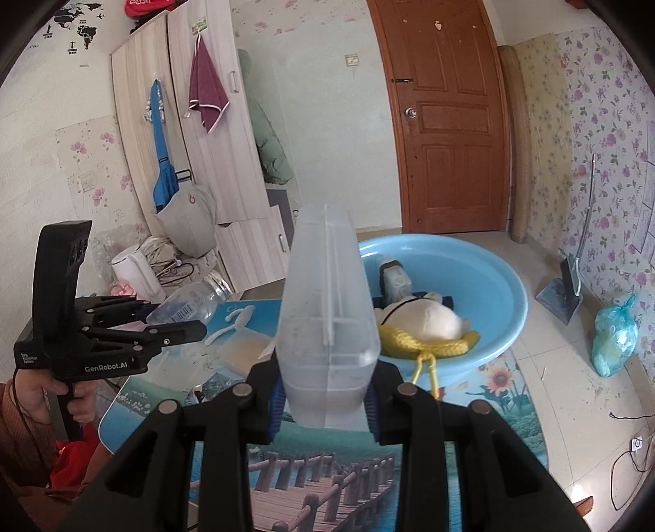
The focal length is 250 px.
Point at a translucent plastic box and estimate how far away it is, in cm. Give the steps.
Location: (325, 311)
Edges: (279, 317), (373, 317)
Span in pixels = 373 - 279 = 94 px
Physical span ≈ 3.2 cm
Distance = focal length * physical span / span in pixels = 250 * 3.2 / 94 = 8.5 cm
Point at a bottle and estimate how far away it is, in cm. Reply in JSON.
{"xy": [192, 303], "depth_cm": 20.8}
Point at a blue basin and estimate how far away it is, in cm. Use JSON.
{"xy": [491, 287], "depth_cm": 26.7}
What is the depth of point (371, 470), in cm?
17.8
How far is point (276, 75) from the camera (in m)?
1.22
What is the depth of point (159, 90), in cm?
67.9
